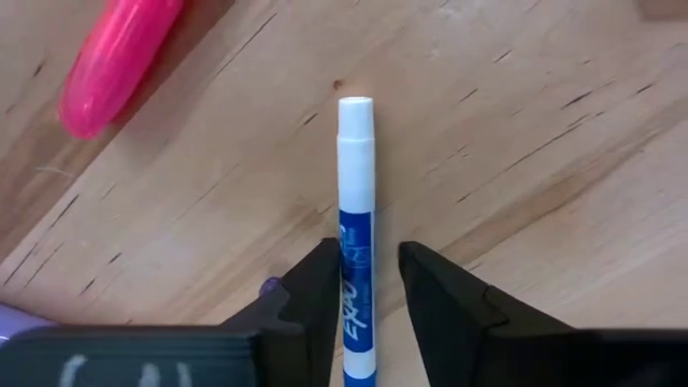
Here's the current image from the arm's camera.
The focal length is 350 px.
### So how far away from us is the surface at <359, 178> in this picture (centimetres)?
8.4 cm.

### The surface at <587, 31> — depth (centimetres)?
7.6 cm.

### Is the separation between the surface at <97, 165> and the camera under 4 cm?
No.

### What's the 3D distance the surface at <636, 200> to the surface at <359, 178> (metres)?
0.074 m.

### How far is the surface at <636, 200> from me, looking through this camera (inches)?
3.6 in.

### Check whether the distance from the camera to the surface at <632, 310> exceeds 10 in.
No.

